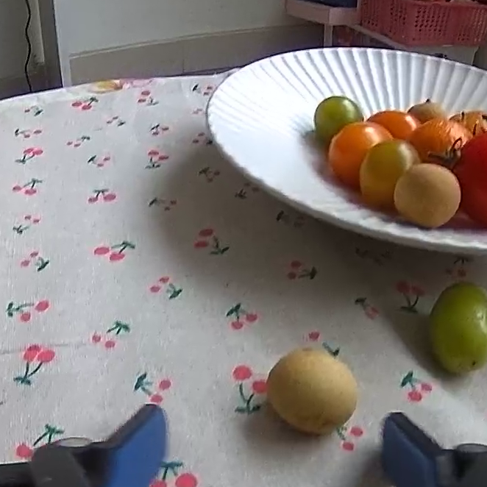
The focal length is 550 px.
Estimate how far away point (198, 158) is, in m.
0.284
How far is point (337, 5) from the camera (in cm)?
115.8
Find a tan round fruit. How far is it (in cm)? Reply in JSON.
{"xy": [427, 196], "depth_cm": 20.0}
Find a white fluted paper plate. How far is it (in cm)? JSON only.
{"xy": [263, 110], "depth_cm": 27.3}
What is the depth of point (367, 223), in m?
0.189
